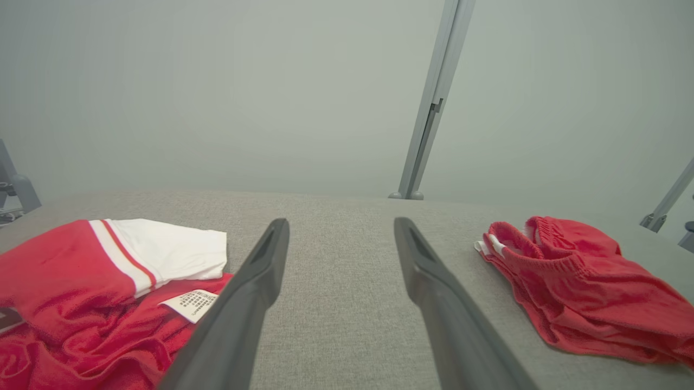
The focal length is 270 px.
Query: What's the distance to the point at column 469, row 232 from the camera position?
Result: Approximately 0.369 metres.
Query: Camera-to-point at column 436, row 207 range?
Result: Approximately 0.443 metres.
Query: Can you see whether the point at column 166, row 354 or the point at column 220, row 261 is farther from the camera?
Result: The point at column 220, row 261.
